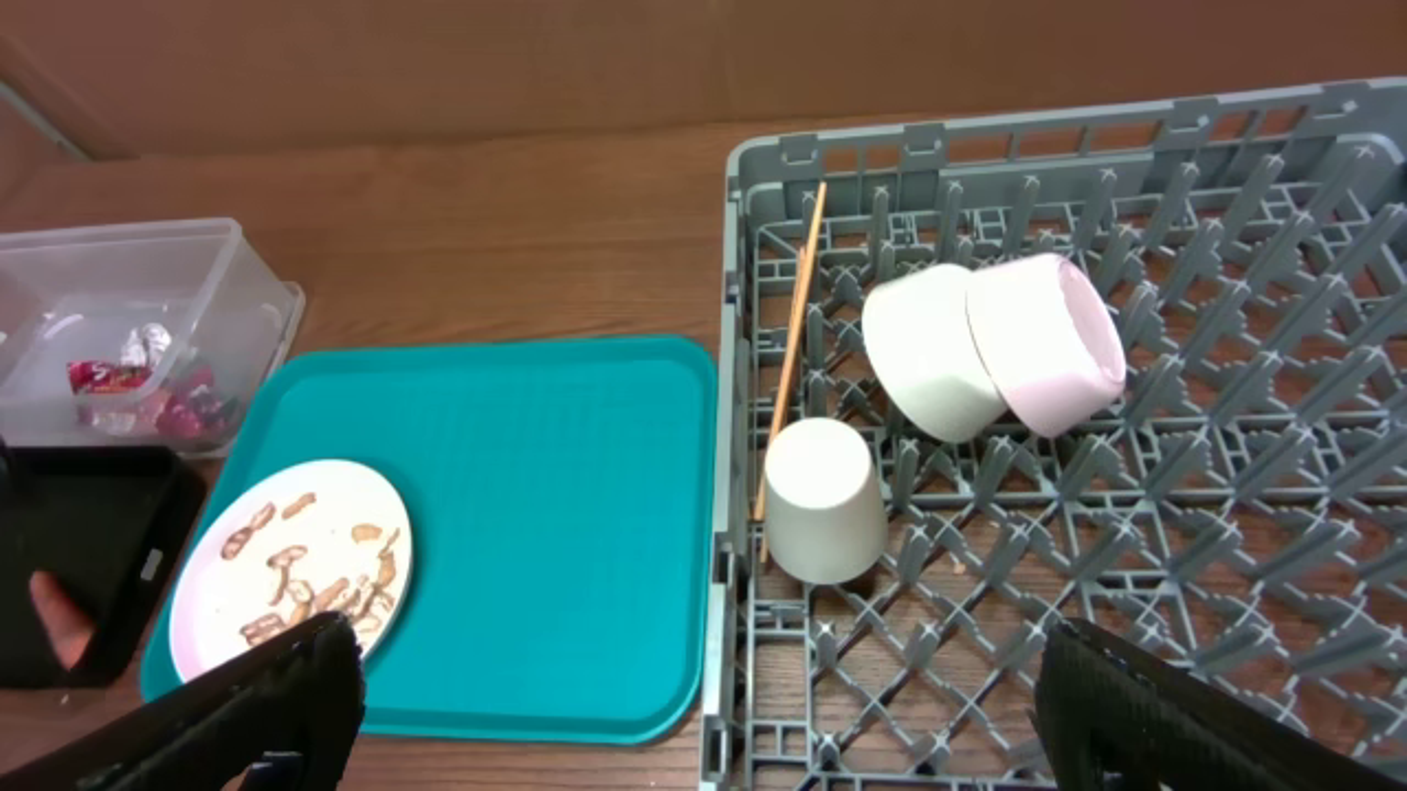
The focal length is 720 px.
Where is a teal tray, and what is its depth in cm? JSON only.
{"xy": [539, 440], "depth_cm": 56.7}
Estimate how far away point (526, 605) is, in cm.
49.8
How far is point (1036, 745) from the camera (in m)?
0.391
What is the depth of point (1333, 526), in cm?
37.6
